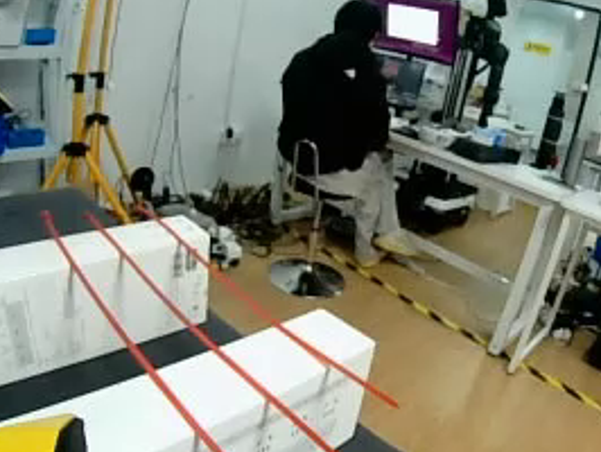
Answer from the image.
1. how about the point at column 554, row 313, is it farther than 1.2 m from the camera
yes
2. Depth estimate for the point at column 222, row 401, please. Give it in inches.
about 11.0 in
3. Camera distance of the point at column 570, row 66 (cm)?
about 487.1 cm
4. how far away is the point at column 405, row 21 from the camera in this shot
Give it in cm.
about 233.1 cm
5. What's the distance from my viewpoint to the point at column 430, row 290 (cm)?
about 238.2 cm
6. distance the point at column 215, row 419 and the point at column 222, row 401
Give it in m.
about 0.016 m
